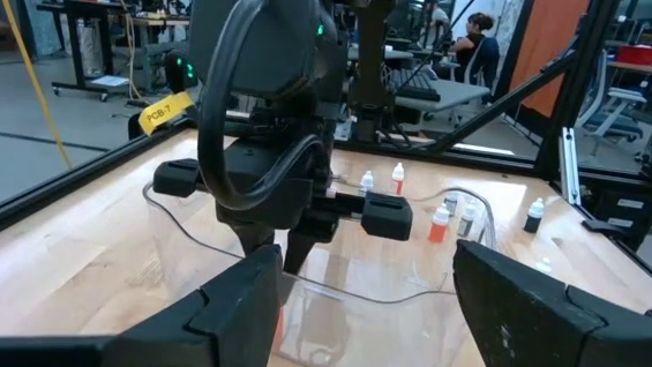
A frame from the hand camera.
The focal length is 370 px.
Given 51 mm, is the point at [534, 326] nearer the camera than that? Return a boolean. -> False
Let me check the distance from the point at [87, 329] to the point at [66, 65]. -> It comes to 5396 mm.
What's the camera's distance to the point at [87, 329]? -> Roughly 290 mm.
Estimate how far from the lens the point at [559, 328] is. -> Roughly 62 mm from the viewpoint.
